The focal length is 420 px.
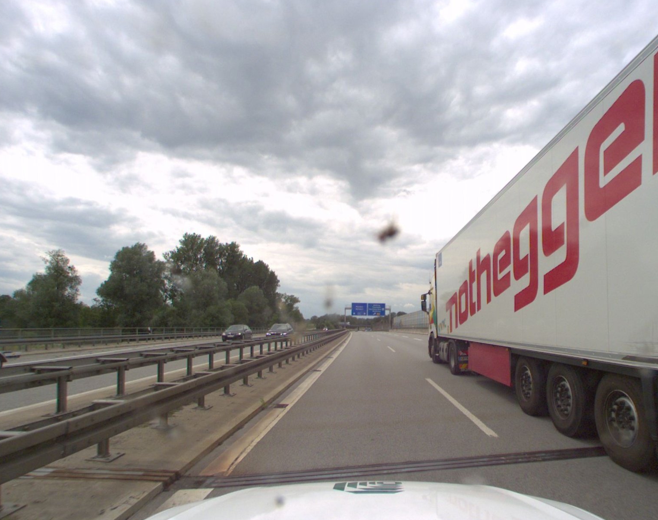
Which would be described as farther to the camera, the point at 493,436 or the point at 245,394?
the point at 245,394

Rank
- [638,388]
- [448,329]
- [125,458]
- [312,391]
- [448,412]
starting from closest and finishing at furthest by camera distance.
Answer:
[638,388], [125,458], [448,412], [312,391], [448,329]

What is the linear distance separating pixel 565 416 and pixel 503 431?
0.86 meters

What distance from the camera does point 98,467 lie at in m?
4.20

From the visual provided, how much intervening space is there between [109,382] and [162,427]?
5.07 meters

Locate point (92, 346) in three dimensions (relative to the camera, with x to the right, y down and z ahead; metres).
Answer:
(-14.97, 5.58, 27.41)

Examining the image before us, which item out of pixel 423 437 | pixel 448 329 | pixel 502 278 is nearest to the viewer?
pixel 423 437

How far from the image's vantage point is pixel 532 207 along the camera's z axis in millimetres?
6209

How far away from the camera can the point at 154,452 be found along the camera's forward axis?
15.6 ft

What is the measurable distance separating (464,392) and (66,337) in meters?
25.9

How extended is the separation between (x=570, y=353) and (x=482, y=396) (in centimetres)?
379

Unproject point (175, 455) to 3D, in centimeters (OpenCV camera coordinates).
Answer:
(-174, 220, 464)

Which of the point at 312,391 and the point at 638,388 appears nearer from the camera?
the point at 638,388

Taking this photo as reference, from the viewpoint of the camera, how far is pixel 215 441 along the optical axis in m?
5.22

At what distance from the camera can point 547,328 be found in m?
5.53

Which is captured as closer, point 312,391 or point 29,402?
point 29,402

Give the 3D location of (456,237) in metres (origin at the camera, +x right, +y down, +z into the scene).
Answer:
(3.52, -0.59, 11.41)

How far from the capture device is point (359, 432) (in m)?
5.73

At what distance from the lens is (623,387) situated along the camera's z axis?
3958mm

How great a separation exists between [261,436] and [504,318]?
4690mm

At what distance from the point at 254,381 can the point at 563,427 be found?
7411mm

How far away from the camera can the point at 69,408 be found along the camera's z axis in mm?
6188

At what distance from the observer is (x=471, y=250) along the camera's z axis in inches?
382
